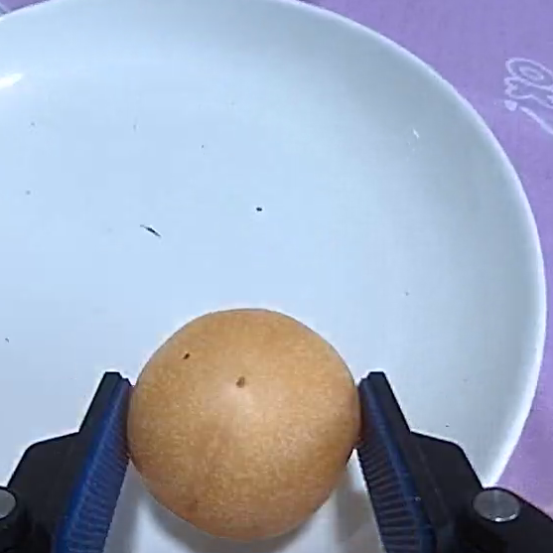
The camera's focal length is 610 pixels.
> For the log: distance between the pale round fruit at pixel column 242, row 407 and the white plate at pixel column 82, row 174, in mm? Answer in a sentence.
distance from the pale round fruit at pixel column 242, row 407 to the white plate at pixel column 82, row 174 is roughly 143 mm
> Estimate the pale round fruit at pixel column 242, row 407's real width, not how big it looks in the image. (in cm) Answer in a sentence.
The estimated width of the pale round fruit at pixel column 242, row 407 is 4.1 cm.
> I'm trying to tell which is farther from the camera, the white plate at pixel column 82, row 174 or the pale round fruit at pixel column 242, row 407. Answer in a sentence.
In terms of distance to the camera, between the white plate at pixel column 82, row 174 and the pale round fruit at pixel column 242, row 407 the larger belongs to the white plate.
